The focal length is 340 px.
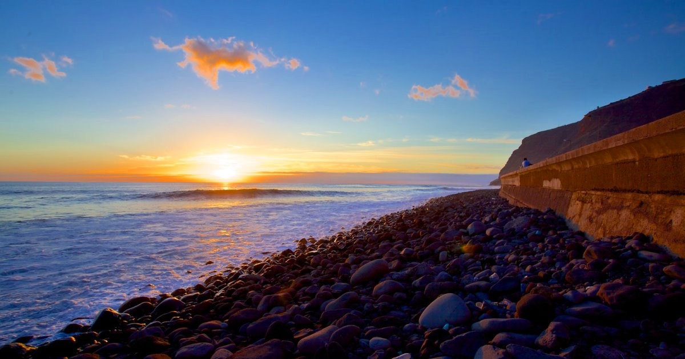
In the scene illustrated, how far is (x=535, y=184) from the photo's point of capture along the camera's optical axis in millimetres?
6750

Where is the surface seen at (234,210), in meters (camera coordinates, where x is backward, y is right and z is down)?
(-15.66, -4.89, 1.41)

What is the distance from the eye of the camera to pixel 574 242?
10.0ft

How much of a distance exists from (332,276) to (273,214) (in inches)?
415

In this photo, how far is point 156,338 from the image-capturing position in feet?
8.74

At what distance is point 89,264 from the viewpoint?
18.4 ft

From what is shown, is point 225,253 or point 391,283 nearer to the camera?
point 391,283

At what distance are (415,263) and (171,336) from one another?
7.76 feet

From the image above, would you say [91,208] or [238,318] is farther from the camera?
[91,208]

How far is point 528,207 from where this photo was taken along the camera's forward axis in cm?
674

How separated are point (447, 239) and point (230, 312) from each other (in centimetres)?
293

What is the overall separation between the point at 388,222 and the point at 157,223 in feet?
23.3

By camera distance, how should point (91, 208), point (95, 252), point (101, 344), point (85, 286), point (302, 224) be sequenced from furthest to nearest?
point (91, 208) → point (302, 224) → point (95, 252) → point (85, 286) → point (101, 344)

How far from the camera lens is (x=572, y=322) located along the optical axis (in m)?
1.75

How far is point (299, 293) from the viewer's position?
343 cm

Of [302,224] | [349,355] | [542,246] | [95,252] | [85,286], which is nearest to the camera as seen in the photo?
[349,355]

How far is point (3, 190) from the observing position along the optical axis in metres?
38.6

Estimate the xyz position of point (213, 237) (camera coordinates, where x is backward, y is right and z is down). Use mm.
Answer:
(-8320, -3108, 1399)

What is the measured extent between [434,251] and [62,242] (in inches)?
314

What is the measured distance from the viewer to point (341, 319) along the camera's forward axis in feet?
7.97

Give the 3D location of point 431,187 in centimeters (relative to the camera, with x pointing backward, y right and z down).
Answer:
(-6159, 1597, 148)

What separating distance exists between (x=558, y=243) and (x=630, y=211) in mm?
663

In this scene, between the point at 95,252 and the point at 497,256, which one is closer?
the point at 497,256
